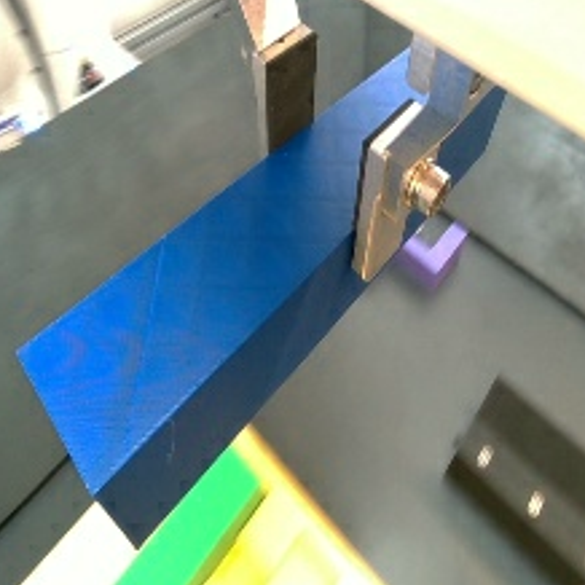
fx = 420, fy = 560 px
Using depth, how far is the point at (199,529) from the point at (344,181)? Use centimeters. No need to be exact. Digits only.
23

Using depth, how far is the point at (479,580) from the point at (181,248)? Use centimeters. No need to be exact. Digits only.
35

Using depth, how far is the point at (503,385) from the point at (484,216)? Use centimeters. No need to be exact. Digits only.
20

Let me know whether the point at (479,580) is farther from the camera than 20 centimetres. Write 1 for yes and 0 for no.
1

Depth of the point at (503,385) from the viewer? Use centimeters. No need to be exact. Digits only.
40

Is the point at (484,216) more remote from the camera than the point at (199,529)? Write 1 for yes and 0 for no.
1

